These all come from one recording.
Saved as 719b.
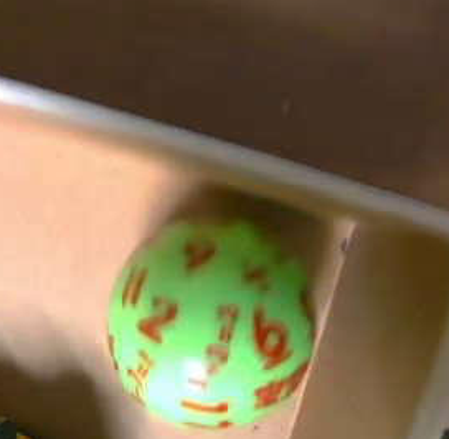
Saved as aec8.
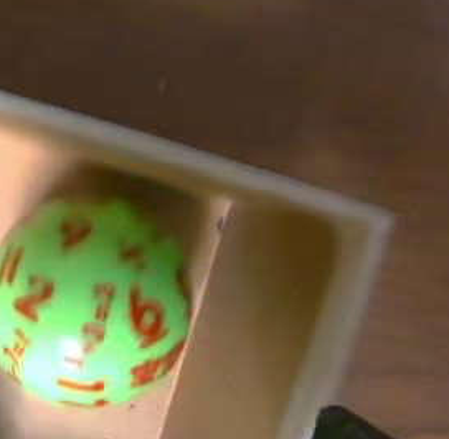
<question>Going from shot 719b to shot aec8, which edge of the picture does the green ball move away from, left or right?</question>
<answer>right</answer>
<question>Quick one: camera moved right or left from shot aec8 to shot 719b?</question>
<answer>left</answer>
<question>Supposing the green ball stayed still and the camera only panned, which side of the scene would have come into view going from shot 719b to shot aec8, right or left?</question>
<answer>right</answer>
